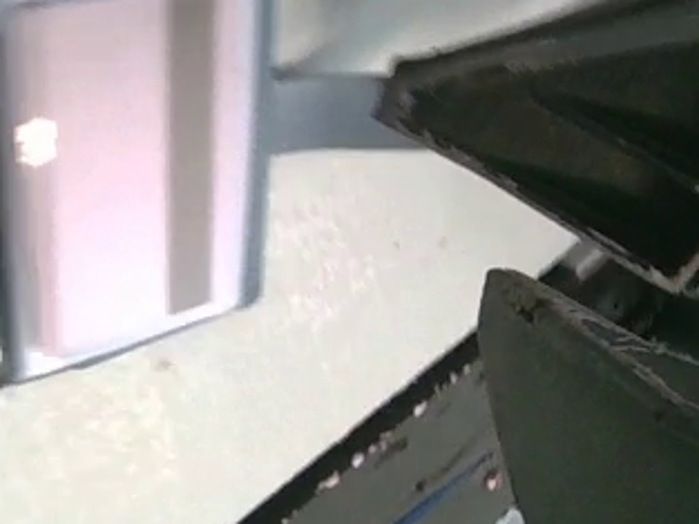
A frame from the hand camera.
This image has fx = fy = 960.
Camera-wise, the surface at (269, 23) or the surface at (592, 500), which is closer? Between the surface at (269, 23) and the surface at (592, 500), the one that comes first in depth is the surface at (592, 500).
